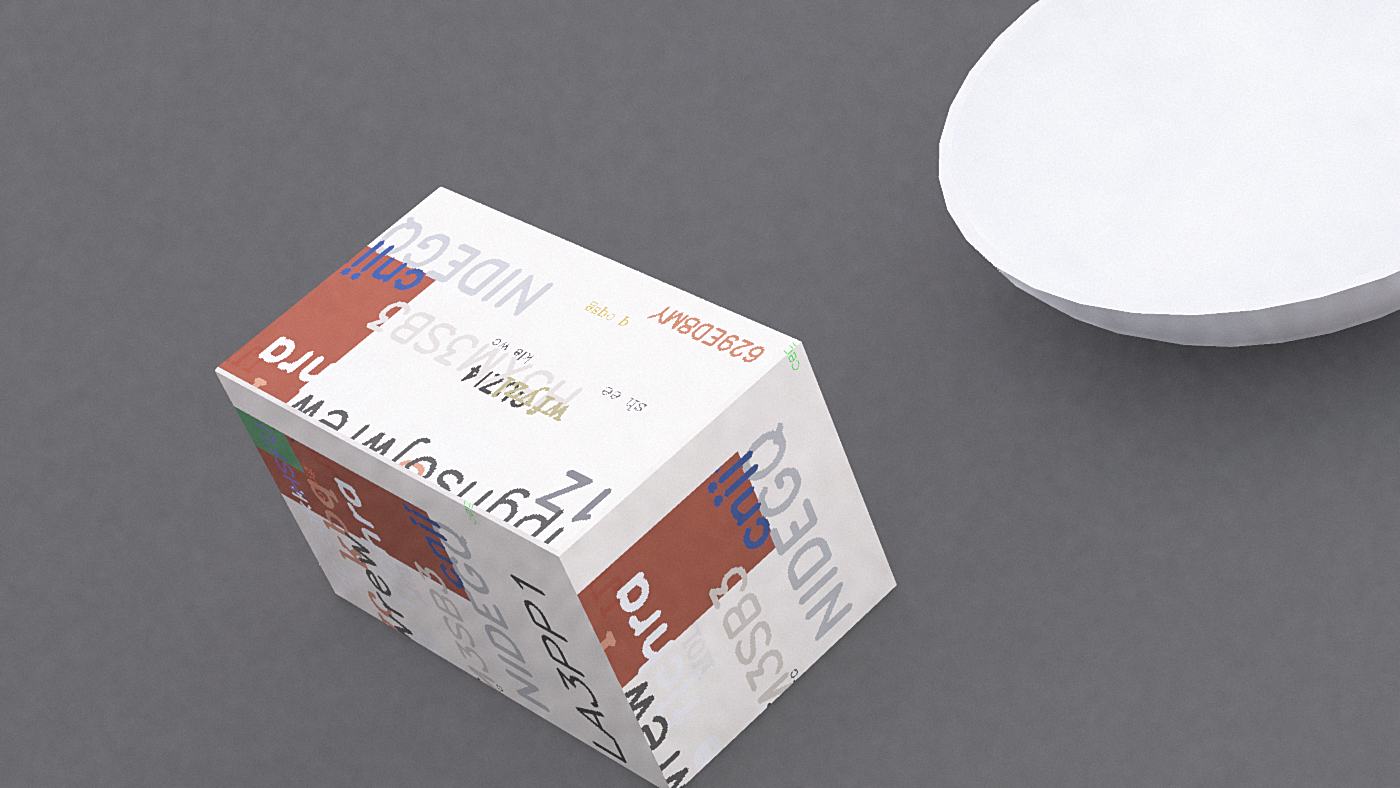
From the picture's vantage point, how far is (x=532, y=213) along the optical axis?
86.4cm

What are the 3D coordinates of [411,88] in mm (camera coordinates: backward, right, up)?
(-931, -82, 87)

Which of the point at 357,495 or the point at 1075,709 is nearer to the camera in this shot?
the point at 1075,709

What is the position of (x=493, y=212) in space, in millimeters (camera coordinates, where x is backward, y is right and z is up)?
(-736, -47, 41)

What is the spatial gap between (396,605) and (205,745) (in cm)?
5.5

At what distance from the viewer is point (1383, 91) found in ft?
2.557

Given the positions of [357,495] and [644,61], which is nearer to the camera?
[357,495]

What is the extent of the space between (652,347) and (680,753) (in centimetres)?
8.5

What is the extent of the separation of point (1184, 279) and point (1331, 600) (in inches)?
4.36

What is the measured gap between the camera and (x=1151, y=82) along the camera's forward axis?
31.37 inches

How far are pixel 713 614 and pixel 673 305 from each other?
66mm

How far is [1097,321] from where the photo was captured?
70.8cm

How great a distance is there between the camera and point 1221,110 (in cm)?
79.3

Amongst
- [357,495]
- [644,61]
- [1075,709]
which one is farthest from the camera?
[644,61]

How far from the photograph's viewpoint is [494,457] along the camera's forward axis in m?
0.669

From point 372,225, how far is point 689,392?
24.1 cm

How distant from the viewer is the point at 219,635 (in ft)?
2.534

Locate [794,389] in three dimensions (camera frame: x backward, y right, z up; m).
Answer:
(-0.669, 0.019, 0.001)

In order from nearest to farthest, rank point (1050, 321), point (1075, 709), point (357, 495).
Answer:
point (1075, 709) → point (357, 495) → point (1050, 321)

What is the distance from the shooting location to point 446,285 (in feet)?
2.364

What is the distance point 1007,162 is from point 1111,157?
0.095 feet

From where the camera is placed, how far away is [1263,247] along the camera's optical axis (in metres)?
0.751
